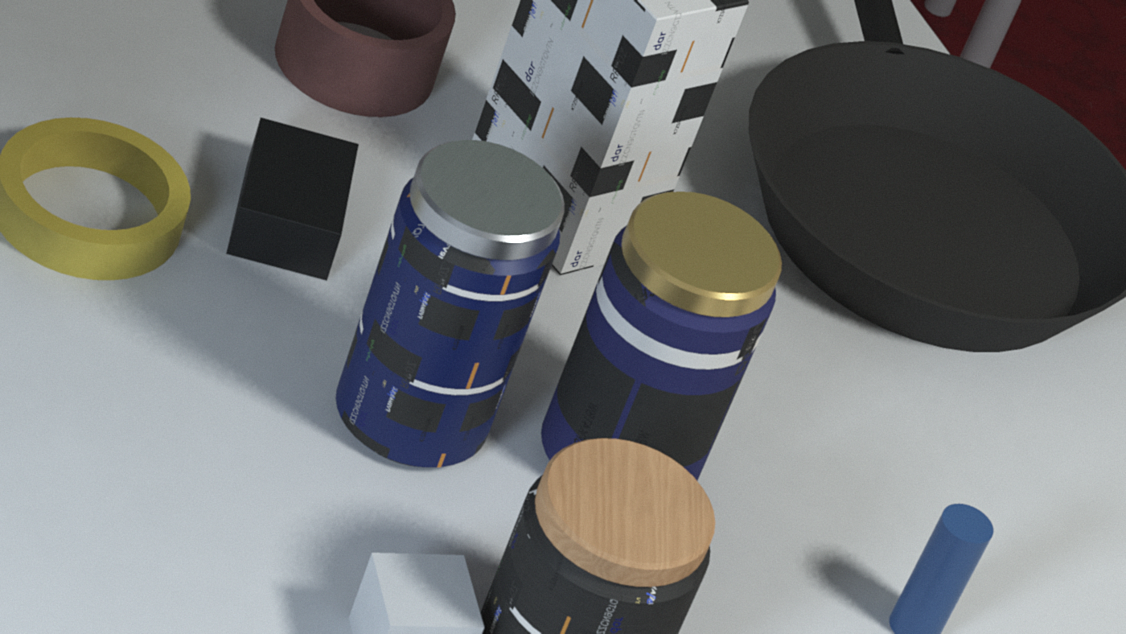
Q1. How far apart are the cube near (416, 596) and the box near (606, 103) in real space, point to point?
A1. 0.33 m

Q2. Give the depth of the cube near (416, 596) relative to the camera.
A2. 1.47 m

Q3. How far is the box near (606, 103) from where the picture was taken?
A3. 1.68 m

Q4. What's the range from the camera to the jar near (603, 545)?
A4. 1.43 m

Q5. distance from camera to the point at (1014, 345)?
A5. 1.79 m

Q6. Estimate depth: the point at (108, 570).
A6. 1.49 m

Q7. The point at (764, 317) and the point at (866, 53): which one is nearer to the camera?
A7. the point at (764, 317)

